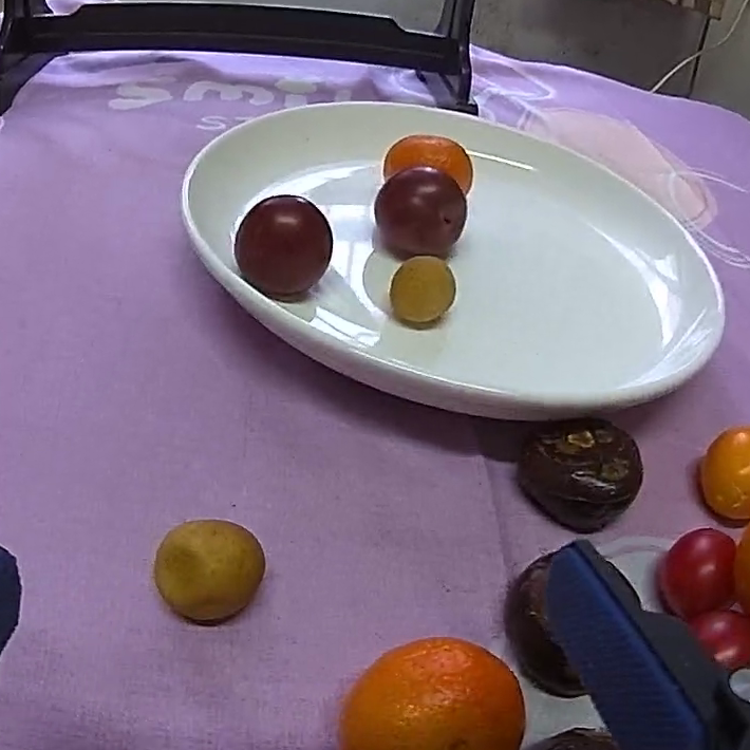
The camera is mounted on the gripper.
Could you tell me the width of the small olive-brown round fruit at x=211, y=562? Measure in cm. 2.9 centimeters
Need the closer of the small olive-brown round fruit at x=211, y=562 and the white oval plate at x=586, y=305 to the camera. The small olive-brown round fruit
